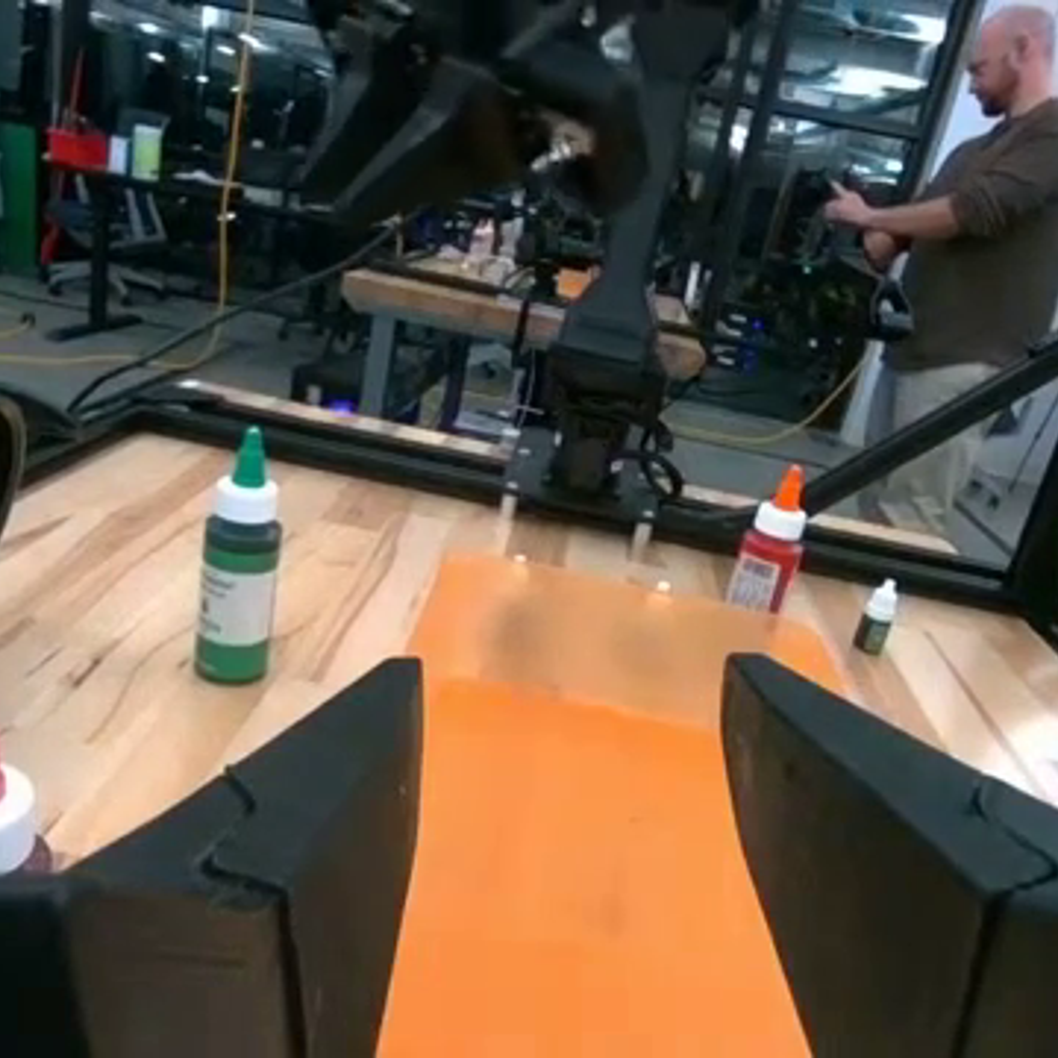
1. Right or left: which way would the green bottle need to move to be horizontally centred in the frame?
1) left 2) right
2
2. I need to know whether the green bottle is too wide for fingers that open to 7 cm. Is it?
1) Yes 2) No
2
